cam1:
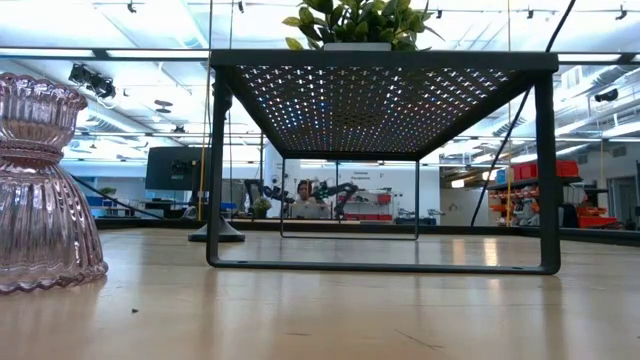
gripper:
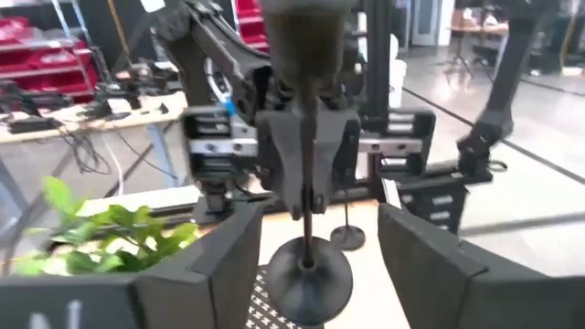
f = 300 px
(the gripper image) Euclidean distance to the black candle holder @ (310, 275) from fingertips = 0.142m.
